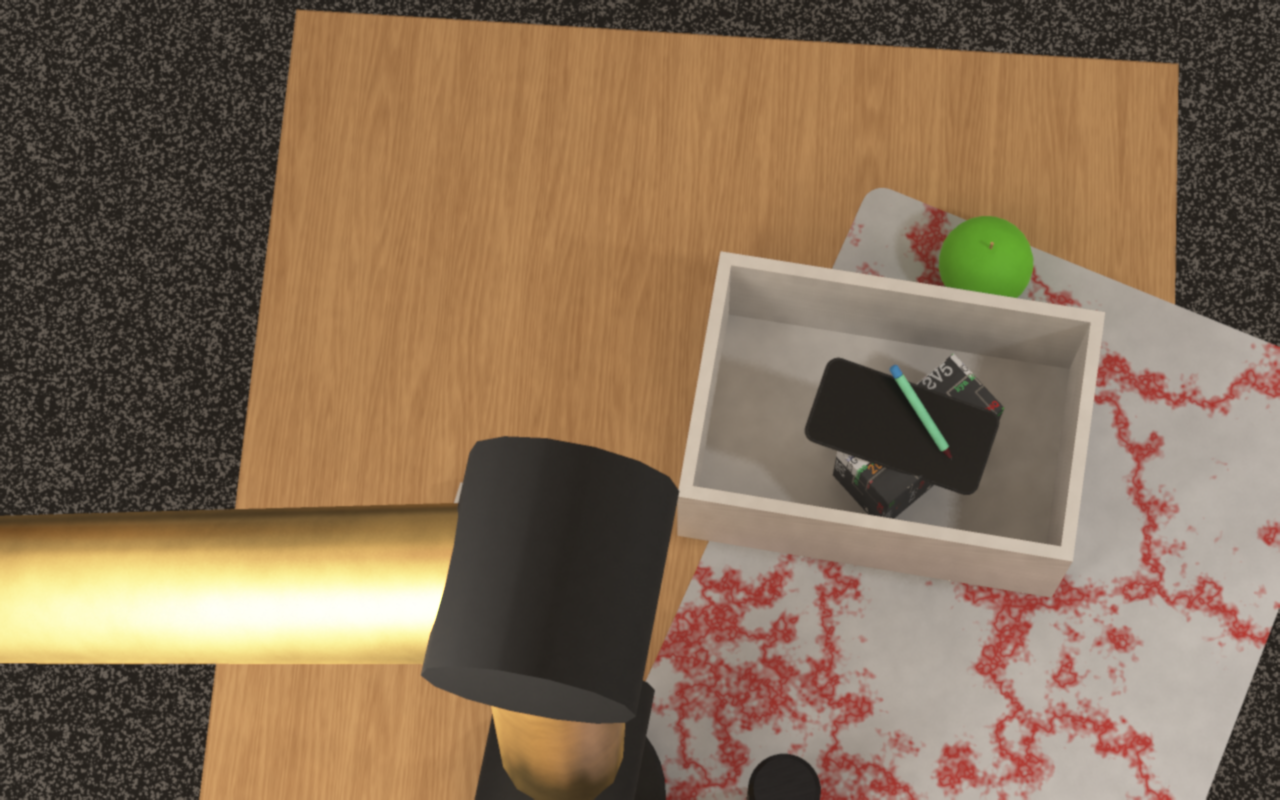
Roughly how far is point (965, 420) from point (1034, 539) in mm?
128

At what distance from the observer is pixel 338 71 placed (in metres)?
2.253

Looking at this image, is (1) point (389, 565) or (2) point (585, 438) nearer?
(1) point (389, 565)

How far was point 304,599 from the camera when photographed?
4.503ft

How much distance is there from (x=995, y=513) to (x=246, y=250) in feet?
3.723

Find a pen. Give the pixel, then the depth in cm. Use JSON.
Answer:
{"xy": [920, 410], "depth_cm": 204.2}

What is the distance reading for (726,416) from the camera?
215.4 cm

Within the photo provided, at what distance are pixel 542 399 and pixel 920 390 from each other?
1.030 feet

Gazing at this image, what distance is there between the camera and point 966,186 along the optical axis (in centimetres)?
221.4

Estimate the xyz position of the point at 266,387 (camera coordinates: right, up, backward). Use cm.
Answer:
(-30.4, 1.0, -217.0)

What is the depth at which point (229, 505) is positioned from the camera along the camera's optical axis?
287.7 centimetres

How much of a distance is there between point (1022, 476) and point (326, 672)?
57.5 cm

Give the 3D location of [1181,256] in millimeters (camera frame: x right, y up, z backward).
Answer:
(599, 159, -2946)

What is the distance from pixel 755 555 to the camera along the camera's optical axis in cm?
212.2

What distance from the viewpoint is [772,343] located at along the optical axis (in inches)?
85.49

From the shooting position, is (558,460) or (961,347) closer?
(558,460)

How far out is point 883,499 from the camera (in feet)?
6.735

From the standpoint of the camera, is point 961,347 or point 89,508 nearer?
point 961,347
